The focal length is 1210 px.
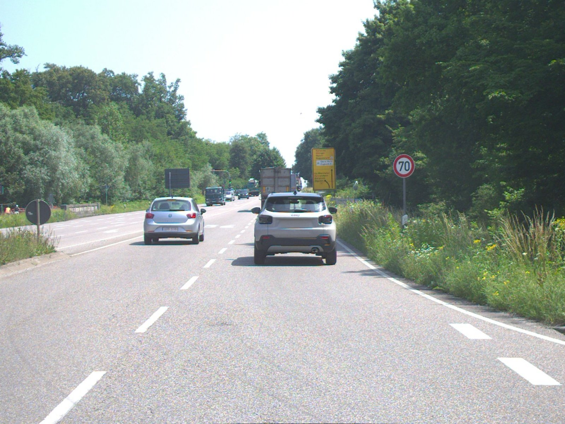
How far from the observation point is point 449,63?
113 feet

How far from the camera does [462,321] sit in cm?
1492

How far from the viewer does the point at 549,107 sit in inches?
1194

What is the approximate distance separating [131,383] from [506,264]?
8.10m

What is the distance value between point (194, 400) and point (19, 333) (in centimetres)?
471

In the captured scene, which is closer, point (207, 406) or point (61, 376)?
point (207, 406)

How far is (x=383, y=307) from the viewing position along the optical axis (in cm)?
1663

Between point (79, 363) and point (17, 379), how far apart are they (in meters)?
0.98

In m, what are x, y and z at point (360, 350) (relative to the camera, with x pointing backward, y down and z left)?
(-11.95, 1.36, -0.76)

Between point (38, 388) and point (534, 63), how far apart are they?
69.7ft

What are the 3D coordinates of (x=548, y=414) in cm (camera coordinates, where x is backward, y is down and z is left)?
(-861, 144, -190)

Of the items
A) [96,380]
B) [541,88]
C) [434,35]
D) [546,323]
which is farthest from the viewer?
[434,35]

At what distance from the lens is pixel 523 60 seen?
29525mm

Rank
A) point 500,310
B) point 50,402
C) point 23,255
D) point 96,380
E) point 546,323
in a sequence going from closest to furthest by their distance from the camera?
point 50,402 → point 96,380 → point 546,323 → point 500,310 → point 23,255

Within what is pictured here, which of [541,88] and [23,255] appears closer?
[23,255]

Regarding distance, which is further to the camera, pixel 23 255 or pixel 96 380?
pixel 23 255

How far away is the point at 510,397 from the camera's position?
30.9 ft

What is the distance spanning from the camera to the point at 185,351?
467 inches

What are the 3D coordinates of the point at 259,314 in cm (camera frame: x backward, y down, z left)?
(-1550, 131, 30)

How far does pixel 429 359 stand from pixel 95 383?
3377 millimetres

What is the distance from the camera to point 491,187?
6501 centimetres

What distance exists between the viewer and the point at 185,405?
8891mm

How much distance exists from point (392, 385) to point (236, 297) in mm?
8340
